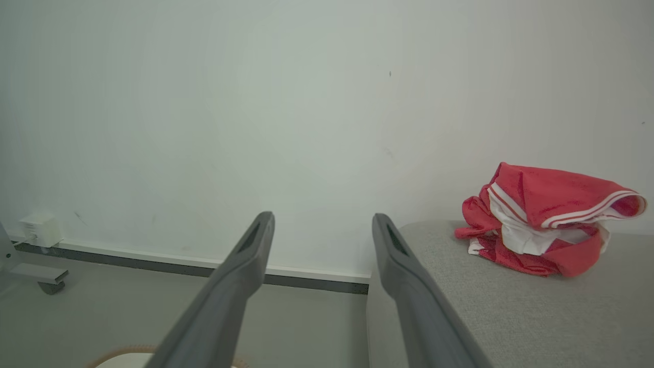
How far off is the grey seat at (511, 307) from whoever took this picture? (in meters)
Approx. 0.277 meters.
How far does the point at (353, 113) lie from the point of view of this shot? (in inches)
Approx. 21.1 inches.
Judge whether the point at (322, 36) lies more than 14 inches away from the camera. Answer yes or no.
Yes.
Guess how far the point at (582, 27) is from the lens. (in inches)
Approx. 16.8 inches.
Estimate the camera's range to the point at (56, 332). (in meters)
Approx. 0.569 meters.
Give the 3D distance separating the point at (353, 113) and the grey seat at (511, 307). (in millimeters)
Approx. 437 millimeters.
